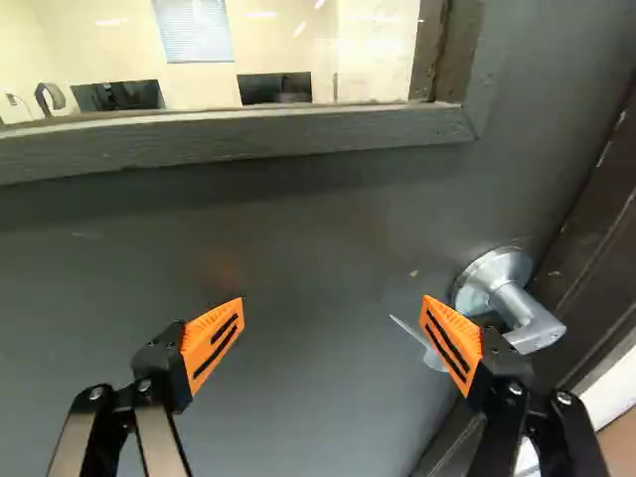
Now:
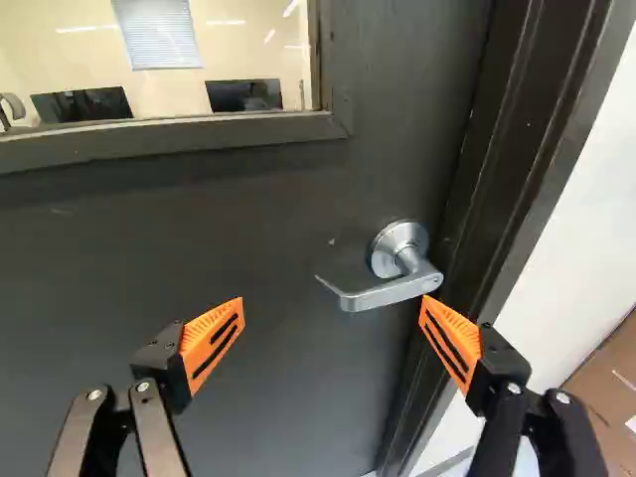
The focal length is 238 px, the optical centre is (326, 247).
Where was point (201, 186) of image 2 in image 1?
[268, 204]
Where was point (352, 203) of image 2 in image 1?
[450, 226]
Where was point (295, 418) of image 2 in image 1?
[331, 452]
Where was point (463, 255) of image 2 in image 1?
[580, 297]
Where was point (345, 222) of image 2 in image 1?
[436, 249]
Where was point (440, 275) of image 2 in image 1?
[562, 329]
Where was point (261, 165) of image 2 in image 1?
[349, 177]
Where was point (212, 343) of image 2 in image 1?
on the gripper
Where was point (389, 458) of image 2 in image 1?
out of view
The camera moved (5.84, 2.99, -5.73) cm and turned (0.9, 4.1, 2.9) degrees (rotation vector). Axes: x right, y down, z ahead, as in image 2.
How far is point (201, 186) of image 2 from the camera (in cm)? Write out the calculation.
Same point in image 1: (268, 204)
Lens distortion: small
Without the rotation = (268, 204) rotated by (-0.9, -4.1, -2.9) degrees = (248, 210)
Disparity in x = 248 - 201 = 47 px
Pixels from centre = 248 - 326 = -78 px
Depth = (focal length * move right - pixels from centre * move ahead) / disparity = (238 * 5.84 - (-78) * (-5.73)) / 47 = (1389.92 - 446.94) / 47 = 942.98 / 47 = 20.1 cm
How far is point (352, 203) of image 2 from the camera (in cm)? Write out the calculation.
Same point in image 1: (450, 226)
Lens distortion: small
Without the rotation = (450, 226) rotated by (-0.9, -4.1, -2.9) degrees = (428, 225)
Disparity in x = 428 - 352 = 76 px
Pixels from centre = 428 - 326 = 102 px
Depth = (focal length * move right - pixels from centre * move ahead) / disparity = (238 * 5.84 - 102 * (-5.73)) / 76 = (1389.92 - (-584.46)) / 76 = 1974.38 / 76 = 26.0 cm
